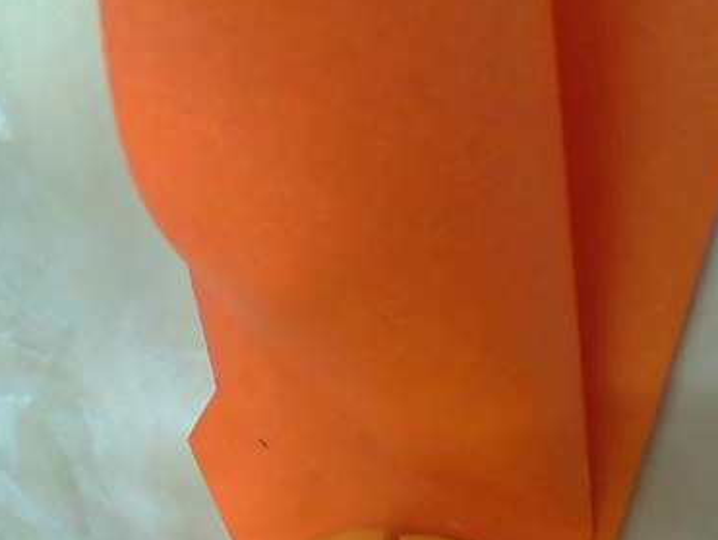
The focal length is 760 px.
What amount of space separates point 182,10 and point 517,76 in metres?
0.04

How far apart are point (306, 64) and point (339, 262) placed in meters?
0.02

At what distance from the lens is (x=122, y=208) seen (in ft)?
0.34

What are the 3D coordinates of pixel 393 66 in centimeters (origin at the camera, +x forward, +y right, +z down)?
(6.6, 0.3, -1.8)

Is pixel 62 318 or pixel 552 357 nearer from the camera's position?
pixel 552 357

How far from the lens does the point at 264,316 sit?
0.284 ft

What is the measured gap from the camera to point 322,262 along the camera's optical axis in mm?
78

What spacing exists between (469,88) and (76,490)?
0.11 meters

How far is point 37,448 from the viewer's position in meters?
0.14

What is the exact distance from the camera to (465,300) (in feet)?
0.23

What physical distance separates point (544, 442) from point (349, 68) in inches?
1.55

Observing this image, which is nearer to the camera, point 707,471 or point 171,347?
point 707,471

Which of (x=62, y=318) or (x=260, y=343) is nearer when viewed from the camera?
(x=260, y=343)

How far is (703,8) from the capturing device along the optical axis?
5.4cm

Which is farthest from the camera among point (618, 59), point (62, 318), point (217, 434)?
point (62, 318)

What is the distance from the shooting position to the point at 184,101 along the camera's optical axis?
0.08m

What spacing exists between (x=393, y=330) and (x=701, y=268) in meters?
0.03

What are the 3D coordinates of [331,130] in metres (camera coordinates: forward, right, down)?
(0.072, -0.002, -0.013)

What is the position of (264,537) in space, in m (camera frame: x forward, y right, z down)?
(0.101, -0.013, 0.035)

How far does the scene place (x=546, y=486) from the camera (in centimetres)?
7.3

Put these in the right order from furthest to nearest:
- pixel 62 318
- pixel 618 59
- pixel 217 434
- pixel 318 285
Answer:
pixel 62 318, pixel 217 434, pixel 318 285, pixel 618 59

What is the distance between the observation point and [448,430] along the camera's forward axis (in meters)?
0.08

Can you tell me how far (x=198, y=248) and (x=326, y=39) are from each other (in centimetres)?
3.1
